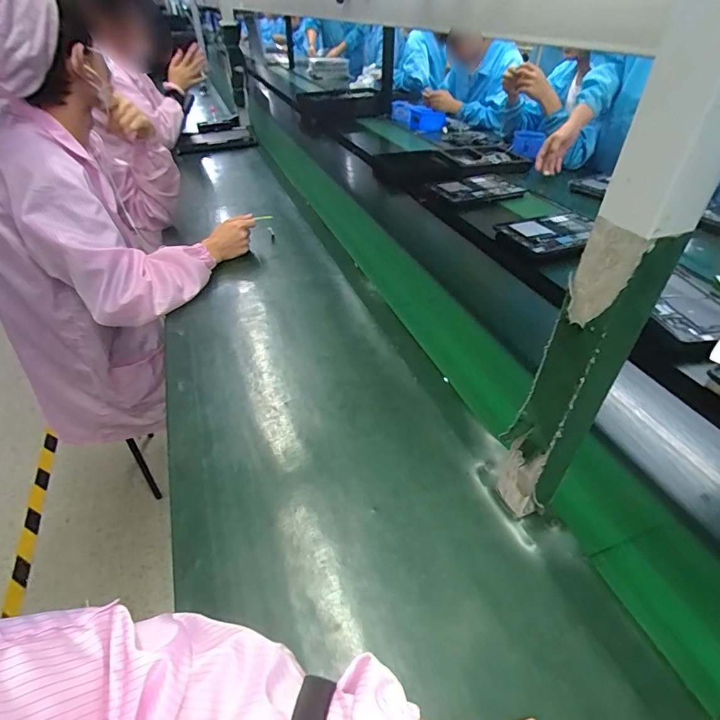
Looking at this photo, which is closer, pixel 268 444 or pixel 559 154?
pixel 268 444

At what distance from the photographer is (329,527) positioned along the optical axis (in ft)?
1.497

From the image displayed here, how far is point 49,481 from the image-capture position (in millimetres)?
1336

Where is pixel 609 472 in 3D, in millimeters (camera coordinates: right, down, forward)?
(289, 130, 491)

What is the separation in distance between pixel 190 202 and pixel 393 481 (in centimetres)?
103.9

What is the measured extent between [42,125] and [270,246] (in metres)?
0.449

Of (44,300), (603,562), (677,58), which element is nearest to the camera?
(677,58)

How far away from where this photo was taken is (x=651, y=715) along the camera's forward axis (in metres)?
0.331

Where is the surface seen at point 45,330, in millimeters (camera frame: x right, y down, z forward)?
(-650, -62, 876)

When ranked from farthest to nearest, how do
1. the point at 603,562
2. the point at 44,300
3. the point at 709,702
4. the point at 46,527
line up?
the point at 46,527
the point at 44,300
the point at 603,562
the point at 709,702

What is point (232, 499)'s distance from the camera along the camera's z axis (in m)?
0.490

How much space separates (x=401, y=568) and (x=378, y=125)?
1.974 m

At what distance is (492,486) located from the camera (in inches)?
18.95

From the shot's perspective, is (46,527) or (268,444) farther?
(46,527)

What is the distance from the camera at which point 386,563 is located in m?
0.427

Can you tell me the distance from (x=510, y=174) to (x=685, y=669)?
4.361 feet

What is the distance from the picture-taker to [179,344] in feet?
2.385

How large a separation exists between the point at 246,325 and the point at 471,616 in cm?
55.3

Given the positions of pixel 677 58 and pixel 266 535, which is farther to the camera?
pixel 266 535

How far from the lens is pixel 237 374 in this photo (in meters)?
0.653

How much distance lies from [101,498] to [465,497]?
1.242 m

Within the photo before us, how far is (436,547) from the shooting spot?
1.431ft

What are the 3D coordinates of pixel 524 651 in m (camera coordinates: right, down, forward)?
(0.142, 0.252, 0.366)
